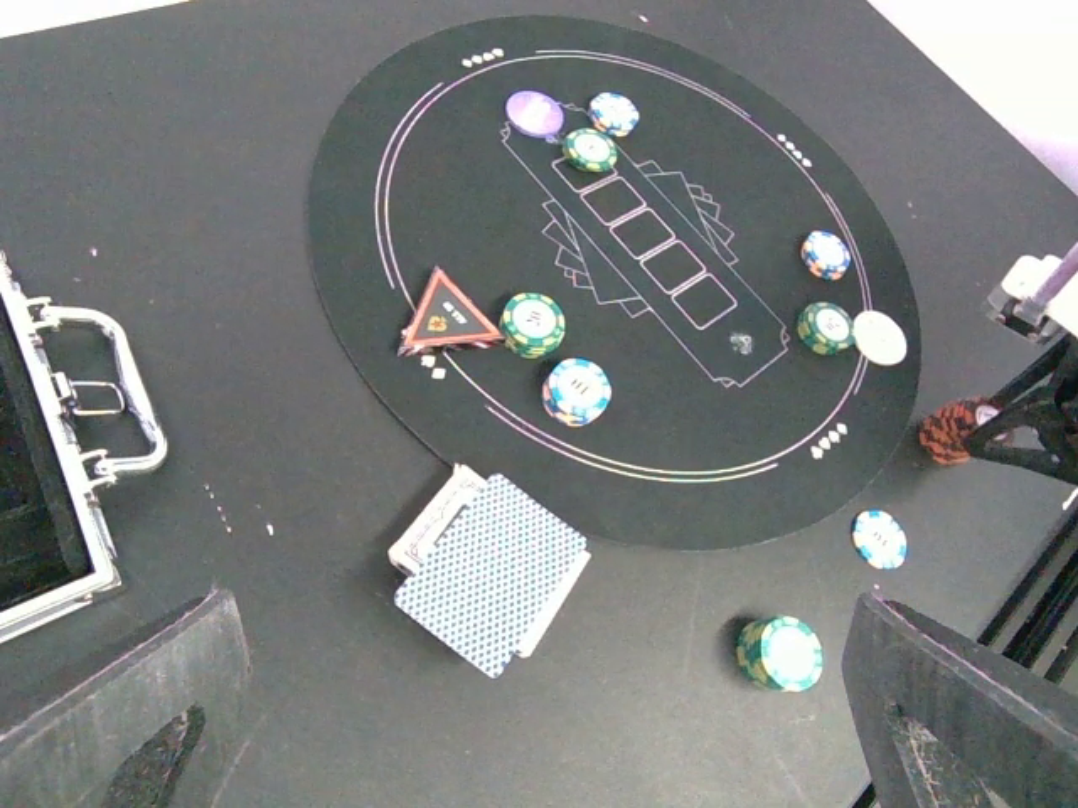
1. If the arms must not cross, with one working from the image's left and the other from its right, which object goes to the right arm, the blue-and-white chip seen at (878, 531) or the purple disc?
the blue-and-white chip
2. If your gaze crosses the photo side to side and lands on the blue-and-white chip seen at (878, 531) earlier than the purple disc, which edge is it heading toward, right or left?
left
